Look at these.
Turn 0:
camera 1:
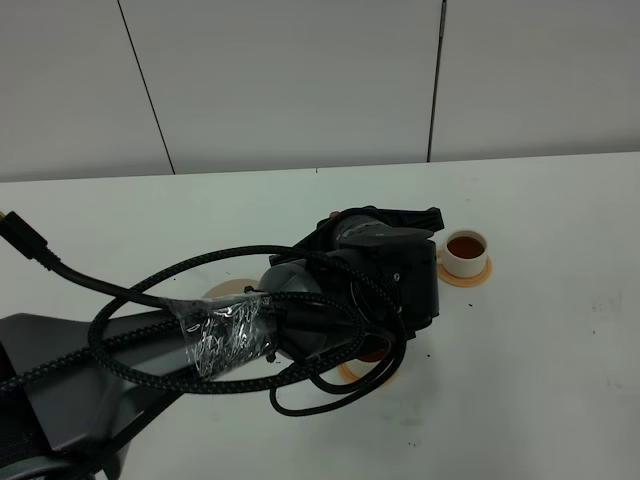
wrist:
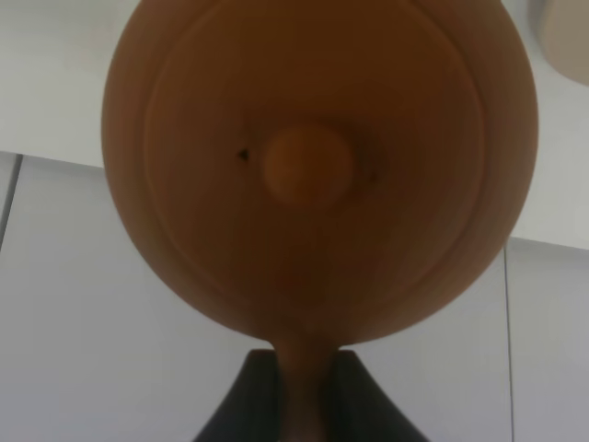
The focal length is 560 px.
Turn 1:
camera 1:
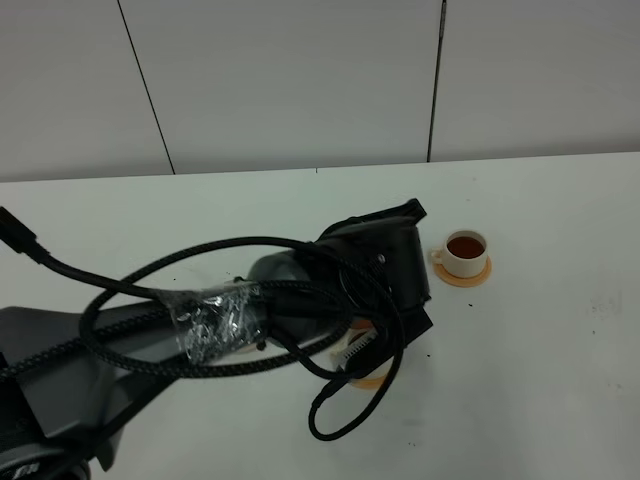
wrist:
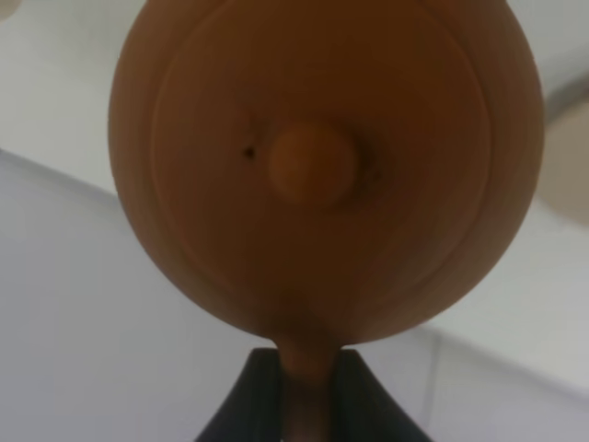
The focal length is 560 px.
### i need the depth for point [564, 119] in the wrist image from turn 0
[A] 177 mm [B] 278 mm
B

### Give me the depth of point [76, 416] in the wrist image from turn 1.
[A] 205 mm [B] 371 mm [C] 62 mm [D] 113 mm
B

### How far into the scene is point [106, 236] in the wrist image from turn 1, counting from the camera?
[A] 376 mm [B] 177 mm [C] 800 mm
A

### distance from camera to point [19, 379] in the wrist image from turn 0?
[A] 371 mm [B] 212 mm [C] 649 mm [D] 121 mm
A

